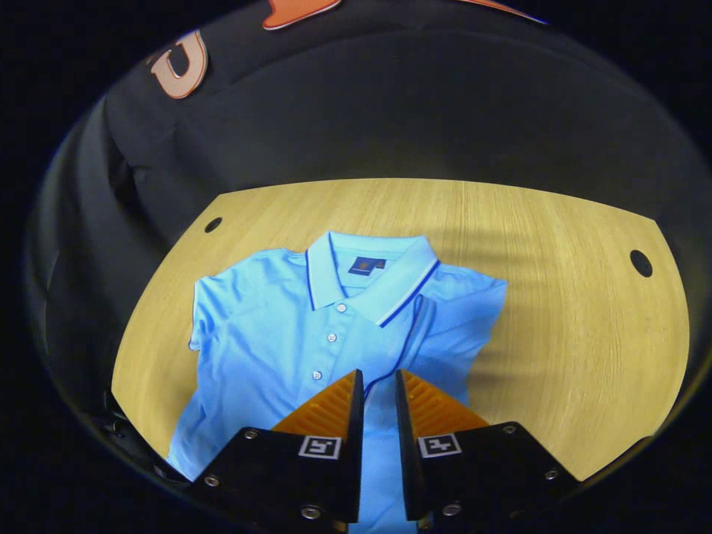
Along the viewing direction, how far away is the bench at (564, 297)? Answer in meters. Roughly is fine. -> Somewhere near 0.18 meters.
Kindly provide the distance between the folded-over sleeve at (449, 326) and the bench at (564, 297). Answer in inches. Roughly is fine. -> Just about 5 inches.
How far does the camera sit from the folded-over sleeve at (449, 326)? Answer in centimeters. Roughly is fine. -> The folded-over sleeve at (449, 326) sits about 20 centimeters away.
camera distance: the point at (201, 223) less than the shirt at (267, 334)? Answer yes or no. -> no
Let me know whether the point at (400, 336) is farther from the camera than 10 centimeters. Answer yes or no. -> yes
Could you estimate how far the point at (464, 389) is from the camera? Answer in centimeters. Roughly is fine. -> Looks like 16 centimeters.
